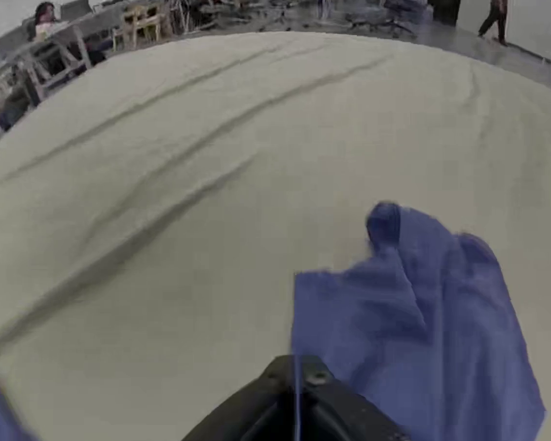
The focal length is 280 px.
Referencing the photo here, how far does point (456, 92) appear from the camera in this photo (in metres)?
0.424

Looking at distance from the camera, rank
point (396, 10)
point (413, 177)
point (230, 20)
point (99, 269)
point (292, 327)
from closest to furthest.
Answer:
point (292, 327) → point (99, 269) → point (413, 177) → point (396, 10) → point (230, 20)

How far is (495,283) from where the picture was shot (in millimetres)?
138

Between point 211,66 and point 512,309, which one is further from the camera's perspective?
point 211,66

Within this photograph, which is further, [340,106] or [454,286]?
[340,106]

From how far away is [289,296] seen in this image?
189 millimetres

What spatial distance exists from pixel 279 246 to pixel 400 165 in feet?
0.538

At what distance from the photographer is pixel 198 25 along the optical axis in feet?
12.190

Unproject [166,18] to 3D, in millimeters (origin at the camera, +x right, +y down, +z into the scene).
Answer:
(-1915, -3423, 3685)

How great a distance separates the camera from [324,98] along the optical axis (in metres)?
0.392

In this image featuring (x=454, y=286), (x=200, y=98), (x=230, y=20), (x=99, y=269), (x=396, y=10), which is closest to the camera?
(x=454, y=286)

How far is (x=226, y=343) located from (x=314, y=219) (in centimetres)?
12.4

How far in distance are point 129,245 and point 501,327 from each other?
290 mm

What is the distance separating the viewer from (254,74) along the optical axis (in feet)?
1.607

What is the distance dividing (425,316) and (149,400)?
0.179m

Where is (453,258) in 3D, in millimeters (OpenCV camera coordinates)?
(112, 23, 149)

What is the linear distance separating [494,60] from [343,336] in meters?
4.772

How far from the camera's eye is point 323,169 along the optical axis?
0.277m

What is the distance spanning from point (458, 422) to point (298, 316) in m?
0.114

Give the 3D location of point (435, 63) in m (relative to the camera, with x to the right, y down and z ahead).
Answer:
(0.398, -0.416, 0.559)

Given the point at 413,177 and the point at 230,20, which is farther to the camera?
the point at 230,20

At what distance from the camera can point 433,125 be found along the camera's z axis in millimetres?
332

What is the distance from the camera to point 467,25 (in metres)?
4.147
